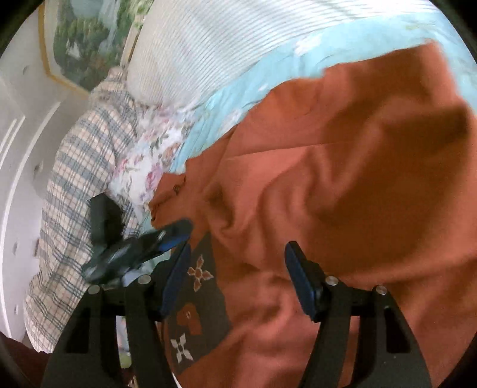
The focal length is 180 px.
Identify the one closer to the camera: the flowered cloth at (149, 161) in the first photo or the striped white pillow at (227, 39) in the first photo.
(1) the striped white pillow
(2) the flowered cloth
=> 1
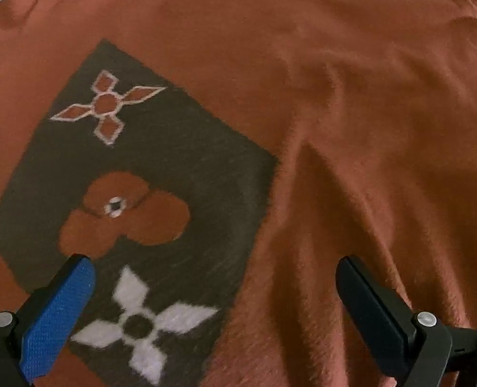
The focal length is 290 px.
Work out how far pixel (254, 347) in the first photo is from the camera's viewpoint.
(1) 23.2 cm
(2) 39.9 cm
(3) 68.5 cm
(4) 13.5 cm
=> 4
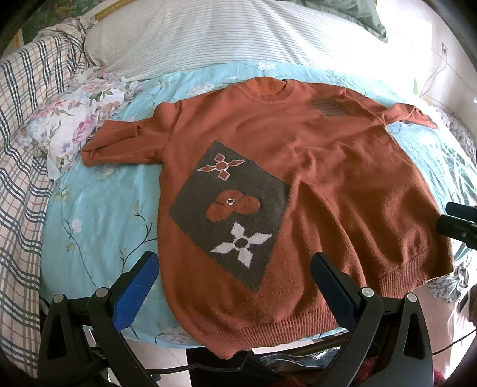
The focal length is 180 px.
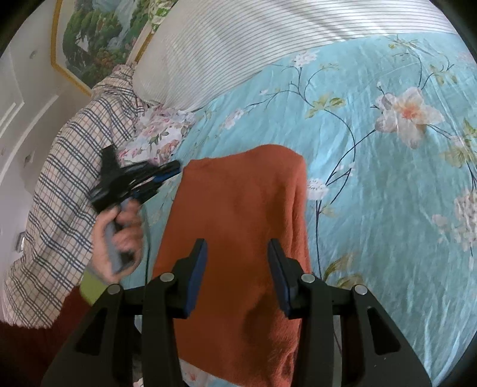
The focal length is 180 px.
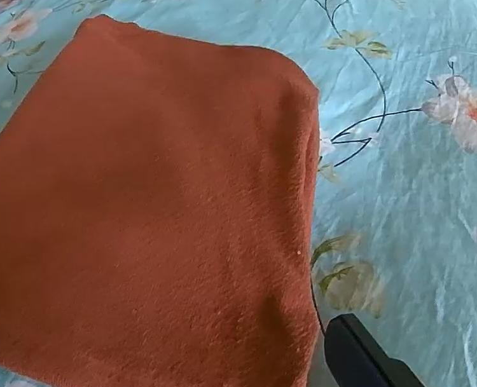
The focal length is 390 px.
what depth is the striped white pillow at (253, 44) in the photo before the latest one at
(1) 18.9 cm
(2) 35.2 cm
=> 2
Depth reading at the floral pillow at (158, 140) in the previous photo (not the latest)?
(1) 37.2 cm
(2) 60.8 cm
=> 2
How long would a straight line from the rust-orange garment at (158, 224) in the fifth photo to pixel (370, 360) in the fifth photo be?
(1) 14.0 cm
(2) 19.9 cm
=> 1
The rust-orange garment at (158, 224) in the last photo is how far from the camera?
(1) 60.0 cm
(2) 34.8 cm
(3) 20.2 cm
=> 3
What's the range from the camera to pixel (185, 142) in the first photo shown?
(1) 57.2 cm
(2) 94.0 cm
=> 1
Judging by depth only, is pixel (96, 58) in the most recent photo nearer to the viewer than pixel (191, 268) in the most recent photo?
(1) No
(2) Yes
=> 1
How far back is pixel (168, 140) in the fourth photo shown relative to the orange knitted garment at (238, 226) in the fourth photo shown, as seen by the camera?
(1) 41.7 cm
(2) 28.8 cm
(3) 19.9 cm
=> 1
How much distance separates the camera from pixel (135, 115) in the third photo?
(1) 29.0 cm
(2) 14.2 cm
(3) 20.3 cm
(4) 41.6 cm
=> 4
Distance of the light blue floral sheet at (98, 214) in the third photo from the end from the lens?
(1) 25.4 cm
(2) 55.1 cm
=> 1
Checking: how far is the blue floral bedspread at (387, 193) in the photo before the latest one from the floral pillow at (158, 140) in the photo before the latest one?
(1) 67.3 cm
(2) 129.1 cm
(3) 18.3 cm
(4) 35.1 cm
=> 1
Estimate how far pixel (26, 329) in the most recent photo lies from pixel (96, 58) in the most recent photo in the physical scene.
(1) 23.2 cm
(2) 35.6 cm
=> 1
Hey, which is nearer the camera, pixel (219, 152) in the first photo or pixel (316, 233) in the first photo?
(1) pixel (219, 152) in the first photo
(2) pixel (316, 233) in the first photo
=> 2
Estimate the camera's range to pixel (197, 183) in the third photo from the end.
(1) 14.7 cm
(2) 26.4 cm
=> 2
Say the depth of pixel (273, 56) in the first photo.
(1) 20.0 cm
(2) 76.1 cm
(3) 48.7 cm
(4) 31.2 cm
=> 4
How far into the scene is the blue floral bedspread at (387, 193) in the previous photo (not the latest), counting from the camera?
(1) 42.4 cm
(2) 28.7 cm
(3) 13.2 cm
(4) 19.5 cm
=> 3
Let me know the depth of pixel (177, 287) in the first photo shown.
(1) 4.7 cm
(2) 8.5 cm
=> 2
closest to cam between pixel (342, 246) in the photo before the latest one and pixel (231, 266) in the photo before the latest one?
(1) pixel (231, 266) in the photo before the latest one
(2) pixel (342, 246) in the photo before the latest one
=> 2
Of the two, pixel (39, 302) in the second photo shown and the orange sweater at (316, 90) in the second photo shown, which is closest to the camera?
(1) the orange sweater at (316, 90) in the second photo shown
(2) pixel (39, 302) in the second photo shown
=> 2
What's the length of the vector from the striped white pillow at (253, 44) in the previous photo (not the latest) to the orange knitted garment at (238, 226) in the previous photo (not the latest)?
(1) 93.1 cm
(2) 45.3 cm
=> 2
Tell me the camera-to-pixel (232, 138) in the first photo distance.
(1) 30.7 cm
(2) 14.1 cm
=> 1
